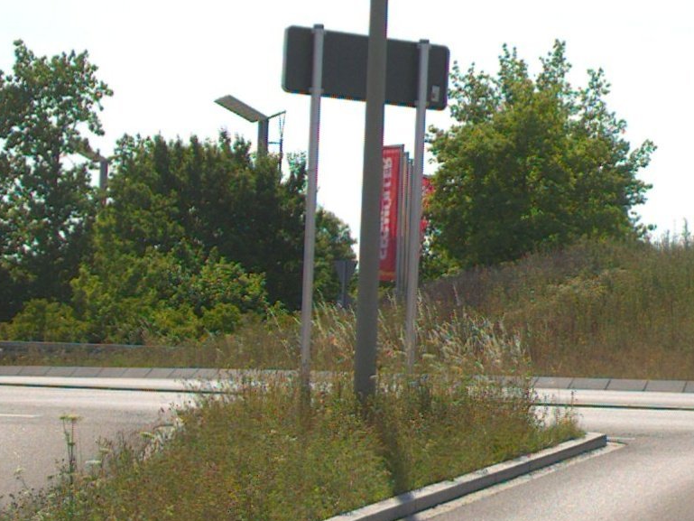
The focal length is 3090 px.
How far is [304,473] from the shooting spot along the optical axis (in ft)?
57.4

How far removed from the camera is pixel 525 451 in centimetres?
2096

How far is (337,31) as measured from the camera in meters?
23.4

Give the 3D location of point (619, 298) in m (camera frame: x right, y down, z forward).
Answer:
(4.37, 0.60, 49.48)

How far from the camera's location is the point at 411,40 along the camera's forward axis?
2245cm

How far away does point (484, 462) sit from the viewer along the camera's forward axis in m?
19.2

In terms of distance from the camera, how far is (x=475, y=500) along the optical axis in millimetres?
18406

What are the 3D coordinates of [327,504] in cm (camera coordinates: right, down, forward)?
(-10, 123, 1567)

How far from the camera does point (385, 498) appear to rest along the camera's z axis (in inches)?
669

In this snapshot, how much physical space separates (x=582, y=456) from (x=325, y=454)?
4.41m

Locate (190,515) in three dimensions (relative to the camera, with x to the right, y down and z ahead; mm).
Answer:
(-683, 1105, 13561)

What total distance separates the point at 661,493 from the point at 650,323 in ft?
96.1

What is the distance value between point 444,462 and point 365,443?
962mm

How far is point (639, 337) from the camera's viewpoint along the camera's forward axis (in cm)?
4736

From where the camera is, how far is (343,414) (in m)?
19.6

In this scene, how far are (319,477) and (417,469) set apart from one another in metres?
2.06
